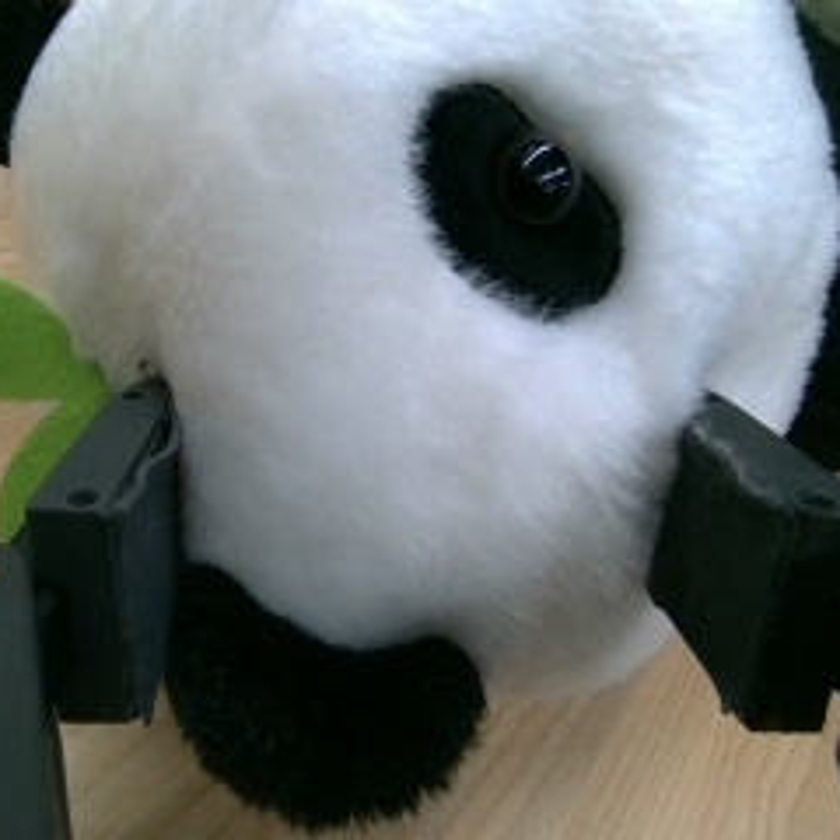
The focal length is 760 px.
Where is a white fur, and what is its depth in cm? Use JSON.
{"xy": [428, 435], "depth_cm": 7.2}
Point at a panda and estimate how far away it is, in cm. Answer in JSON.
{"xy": [453, 229], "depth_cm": 7.3}
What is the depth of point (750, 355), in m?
0.083
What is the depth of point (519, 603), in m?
0.078
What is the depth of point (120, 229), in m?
0.086
